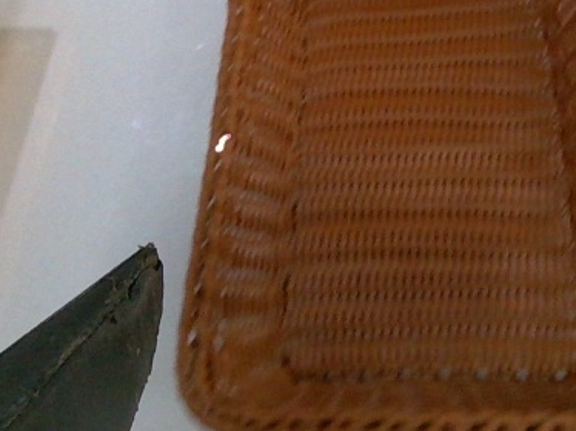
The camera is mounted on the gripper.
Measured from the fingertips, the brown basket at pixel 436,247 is 0.272 meters away.
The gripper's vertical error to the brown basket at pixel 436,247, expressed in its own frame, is 0.173 meters down.
